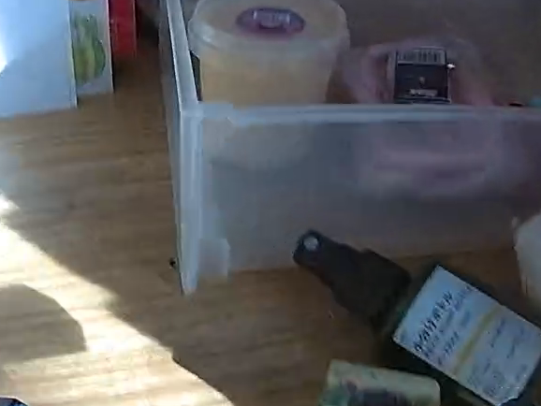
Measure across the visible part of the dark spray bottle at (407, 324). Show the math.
Actual size ≈ 3.4 cm
Edges: (386, 362), (441, 266)
Size in the image = √((441 - 386)² + (362 - 266)²) = 111 px
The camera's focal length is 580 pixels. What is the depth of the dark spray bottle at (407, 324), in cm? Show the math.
Depth = focal length · actual size / size in the image = 580 · 3.4 / 111 = 17.8 cm
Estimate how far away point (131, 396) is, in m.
0.178
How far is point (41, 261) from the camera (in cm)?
21.4
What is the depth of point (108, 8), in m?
0.272
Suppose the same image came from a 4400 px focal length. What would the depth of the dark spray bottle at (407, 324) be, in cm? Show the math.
Depth = focal length · actual size / size in the image = 4400 · 3.4 / 111 = 134.8 cm
